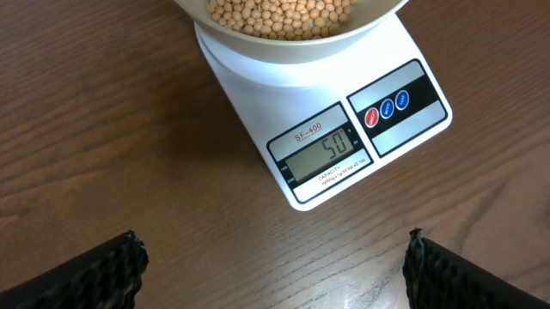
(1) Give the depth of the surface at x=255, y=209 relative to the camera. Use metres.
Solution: The camera is 0.228 m from the surface at x=255, y=209.
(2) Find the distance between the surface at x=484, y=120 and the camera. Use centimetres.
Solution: Looks like 23.8 cm.
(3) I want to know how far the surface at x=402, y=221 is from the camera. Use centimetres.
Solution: Roughly 22.8 cm.
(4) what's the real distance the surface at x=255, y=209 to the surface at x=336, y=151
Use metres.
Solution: Straight line: 0.080 m.
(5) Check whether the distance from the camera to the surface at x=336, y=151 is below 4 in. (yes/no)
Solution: No.
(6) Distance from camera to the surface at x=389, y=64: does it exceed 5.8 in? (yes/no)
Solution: Yes.
